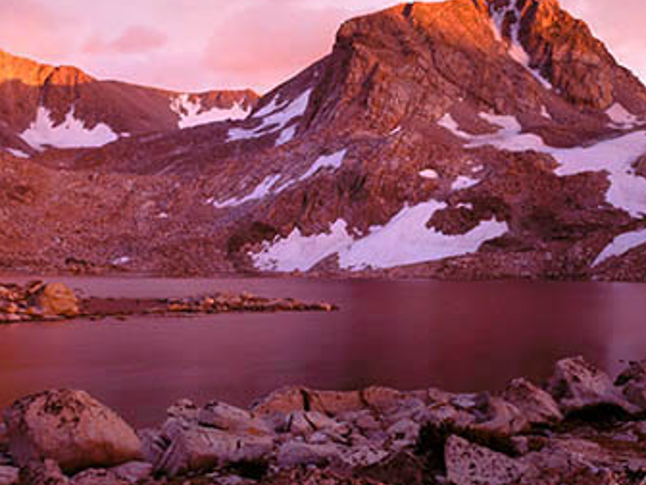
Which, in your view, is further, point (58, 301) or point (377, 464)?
point (58, 301)

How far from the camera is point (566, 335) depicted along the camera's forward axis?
4263 cm

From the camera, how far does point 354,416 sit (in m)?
19.2

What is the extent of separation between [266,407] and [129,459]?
5.88 m

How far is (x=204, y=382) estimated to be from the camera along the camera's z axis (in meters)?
29.3

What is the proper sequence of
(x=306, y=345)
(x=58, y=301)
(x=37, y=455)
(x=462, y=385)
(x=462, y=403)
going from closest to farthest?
(x=37, y=455)
(x=462, y=403)
(x=462, y=385)
(x=306, y=345)
(x=58, y=301)

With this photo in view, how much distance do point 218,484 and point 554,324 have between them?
3993 centimetres

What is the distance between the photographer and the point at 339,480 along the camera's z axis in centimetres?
672

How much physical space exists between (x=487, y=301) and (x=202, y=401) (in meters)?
47.4

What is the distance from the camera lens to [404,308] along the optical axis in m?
61.4

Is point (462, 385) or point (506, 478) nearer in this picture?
point (506, 478)

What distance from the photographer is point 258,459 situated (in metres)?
14.1

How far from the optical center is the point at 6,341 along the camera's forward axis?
133ft

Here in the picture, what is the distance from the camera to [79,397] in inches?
573

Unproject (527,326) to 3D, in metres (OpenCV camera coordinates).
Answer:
(13.92, 5.73, 47.76)

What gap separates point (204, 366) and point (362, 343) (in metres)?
11.0

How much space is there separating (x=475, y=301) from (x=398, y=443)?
183ft

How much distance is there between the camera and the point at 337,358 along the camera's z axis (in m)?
35.8

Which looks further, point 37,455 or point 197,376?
point 197,376

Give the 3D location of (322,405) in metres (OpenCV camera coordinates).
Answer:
(-0.02, 4.78, 20.66)

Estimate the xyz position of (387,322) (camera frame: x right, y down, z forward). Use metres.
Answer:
(4.69, 5.85, 51.35)

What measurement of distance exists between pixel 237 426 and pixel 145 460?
106 inches

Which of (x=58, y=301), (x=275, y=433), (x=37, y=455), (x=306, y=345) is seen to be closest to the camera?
(x=37, y=455)
